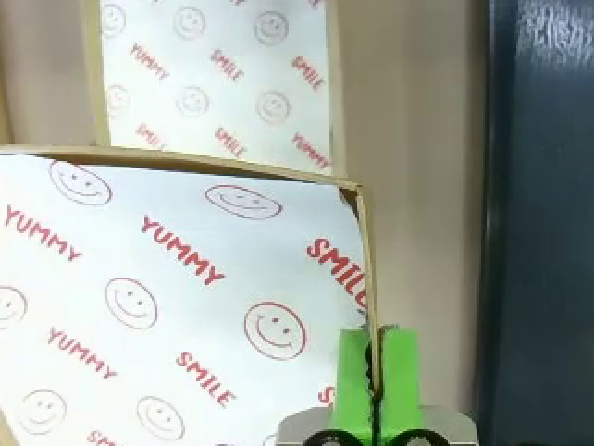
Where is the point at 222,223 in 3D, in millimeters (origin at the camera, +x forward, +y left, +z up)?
(140, 15, 0)

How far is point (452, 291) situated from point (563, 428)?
0.448ft

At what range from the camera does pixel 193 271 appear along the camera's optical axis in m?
0.145

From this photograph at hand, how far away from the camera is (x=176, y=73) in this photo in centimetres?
35.7

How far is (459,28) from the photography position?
329 mm

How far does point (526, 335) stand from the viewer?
1.289ft

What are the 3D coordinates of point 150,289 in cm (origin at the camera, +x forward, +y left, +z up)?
(14.8, 3.3, -1.5)

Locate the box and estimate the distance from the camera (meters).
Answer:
[161,304], 0.149 meters

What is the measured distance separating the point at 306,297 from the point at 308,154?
8.88 inches

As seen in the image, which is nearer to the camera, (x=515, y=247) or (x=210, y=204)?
(x=210, y=204)

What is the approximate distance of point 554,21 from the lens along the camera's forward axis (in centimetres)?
31.7

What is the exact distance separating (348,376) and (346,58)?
9.81 inches

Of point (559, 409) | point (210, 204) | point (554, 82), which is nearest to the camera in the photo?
point (210, 204)

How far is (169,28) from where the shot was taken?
347 millimetres

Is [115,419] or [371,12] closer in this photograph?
[115,419]

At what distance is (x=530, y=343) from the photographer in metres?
0.395

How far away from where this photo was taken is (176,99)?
1.192 ft

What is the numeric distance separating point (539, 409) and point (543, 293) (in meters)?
0.092
